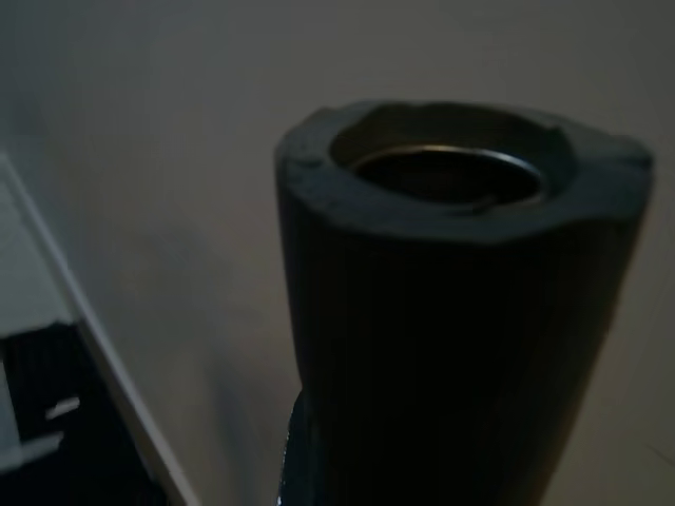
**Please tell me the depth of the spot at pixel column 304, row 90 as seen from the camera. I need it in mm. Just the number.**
323

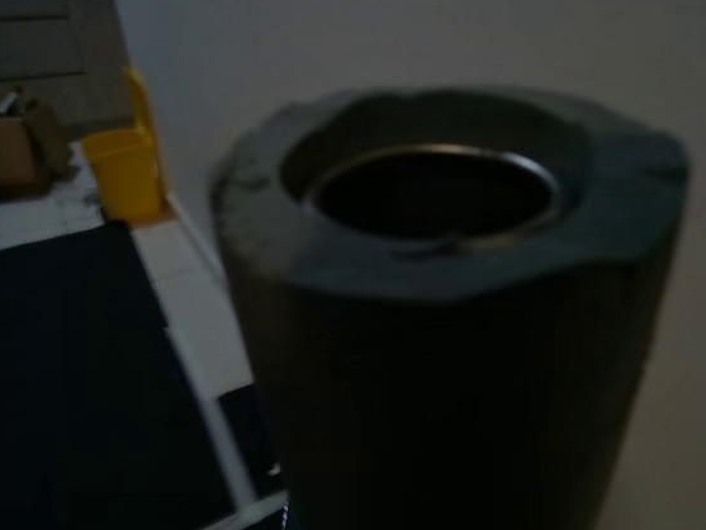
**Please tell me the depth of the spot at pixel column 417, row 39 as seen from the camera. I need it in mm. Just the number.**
423

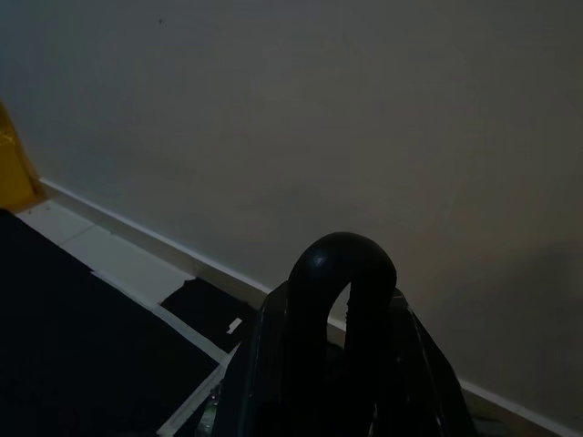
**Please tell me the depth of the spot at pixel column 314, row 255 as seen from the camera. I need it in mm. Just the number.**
78

